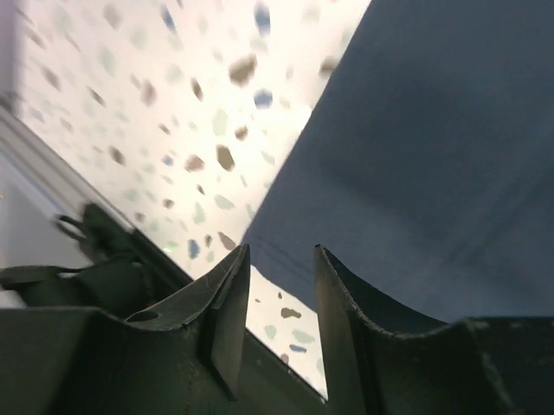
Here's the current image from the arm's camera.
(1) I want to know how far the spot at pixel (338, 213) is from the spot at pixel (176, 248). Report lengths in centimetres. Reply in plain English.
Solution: The estimated distance from the spot at pixel (176, 248) to the spot at pixel (338, 213) is 17.4 cm.
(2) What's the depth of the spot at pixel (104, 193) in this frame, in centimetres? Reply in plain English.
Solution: The range from the camera to the spot at pixel (104, 193) is 36.4 cm.
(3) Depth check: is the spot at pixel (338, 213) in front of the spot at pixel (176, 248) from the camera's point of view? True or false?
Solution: True.
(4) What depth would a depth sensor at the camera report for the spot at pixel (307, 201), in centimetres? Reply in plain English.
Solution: In camera coordinates, the spot at pixel (307, 201) has a depth of 24.7 cm.
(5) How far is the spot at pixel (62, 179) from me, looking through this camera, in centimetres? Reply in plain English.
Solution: Relative to the camera, the spot at pixel (62, 179) sits at a depth of 39.1 cm.
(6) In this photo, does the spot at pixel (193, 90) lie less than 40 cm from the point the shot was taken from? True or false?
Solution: True.
